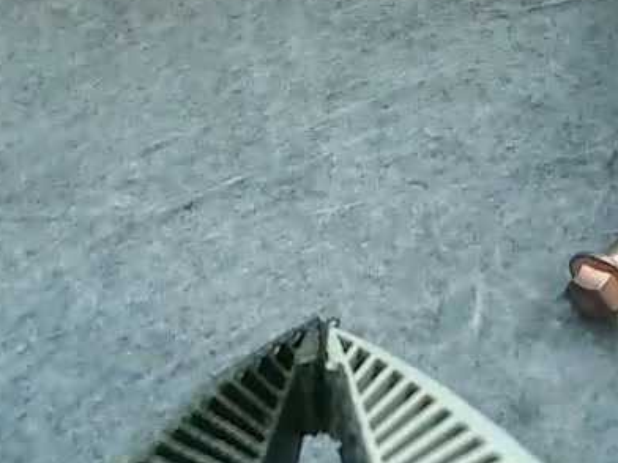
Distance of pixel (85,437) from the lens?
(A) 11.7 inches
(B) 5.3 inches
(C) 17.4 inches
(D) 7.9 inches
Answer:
D
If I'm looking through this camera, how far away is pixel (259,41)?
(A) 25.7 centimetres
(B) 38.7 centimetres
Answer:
A
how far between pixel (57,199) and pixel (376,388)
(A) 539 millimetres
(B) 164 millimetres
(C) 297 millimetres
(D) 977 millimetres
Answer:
B
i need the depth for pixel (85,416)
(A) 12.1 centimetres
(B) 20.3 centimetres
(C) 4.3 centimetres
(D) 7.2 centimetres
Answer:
B
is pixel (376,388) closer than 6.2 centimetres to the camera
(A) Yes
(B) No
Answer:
B
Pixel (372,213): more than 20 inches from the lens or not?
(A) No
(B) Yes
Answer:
A
